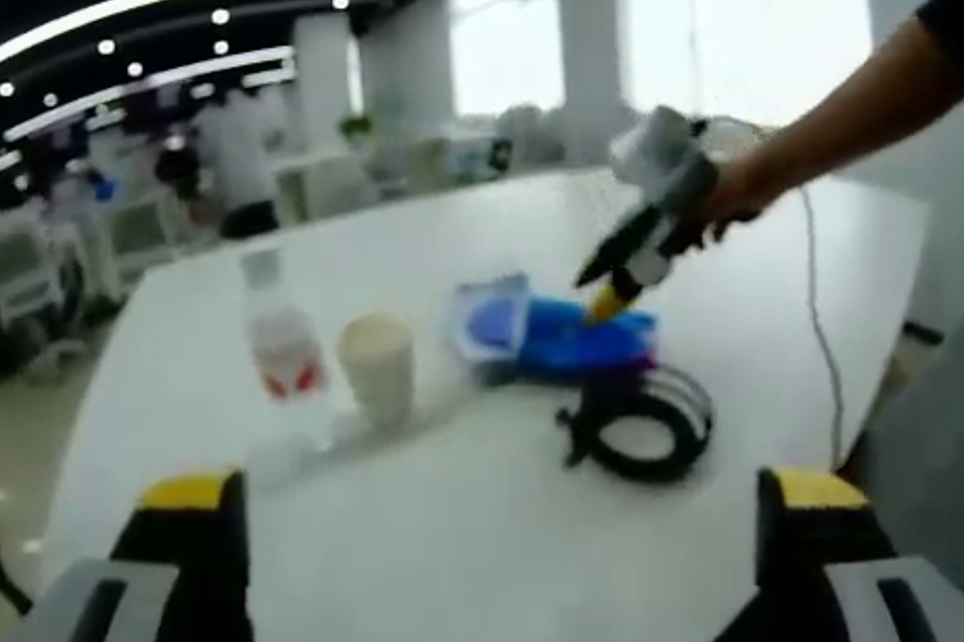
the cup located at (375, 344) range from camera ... 35.2 cm
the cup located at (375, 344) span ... 9.8 cm
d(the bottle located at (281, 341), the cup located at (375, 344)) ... 8.1 cm
